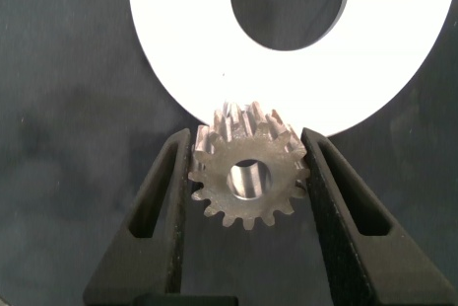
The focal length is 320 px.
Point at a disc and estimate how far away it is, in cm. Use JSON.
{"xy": [191, 45], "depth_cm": 14.3}
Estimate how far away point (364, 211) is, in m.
0.087
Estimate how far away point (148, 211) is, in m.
0.088
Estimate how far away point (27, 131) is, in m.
0.172
